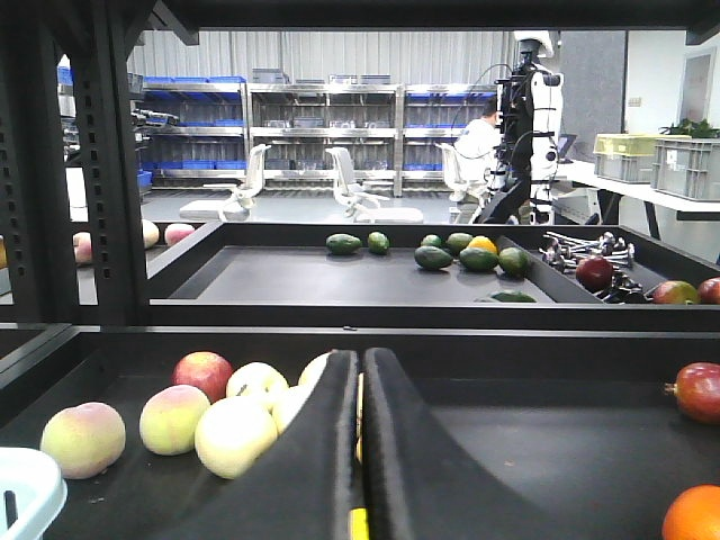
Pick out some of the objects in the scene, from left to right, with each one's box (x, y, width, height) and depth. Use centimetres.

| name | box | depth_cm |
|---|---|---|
| red apple | [164, 223, 31, 23] | 151.2 |
| red apple | [172, 351, 61, 52] | 70.0 |
| green avocado | [325, 233, 37, 22] | 148.4 |
| green avocado | [368, 232, 22, 23] | 149.9 |
| green avocado | [414, 245, 39, 25] | 135.1 |
| green avocado | [446, 233, 26, 22] | 147.2 |
| green avocado | [459, 248, 39, 24] | 134.7 |
| orange fruit | [467, 235, 31, 20] | 140.0 |
| white robot | [474, 30, 90, 194] | 231.0 |
| green avocado | [489, 289, 48, 14] | 103.4 |
| green avocado | [498, 246, 32, 32] | 129.6 |
| red apple | [575, 255, 39, 37] | 119.1 |
| red apple | [652, 280, 48, 25] | 103.4 |
| red apple | [666, 362, 54, 62] | 67.7 |
| red apple | [698, 277, 22, 27] | 104.0 |

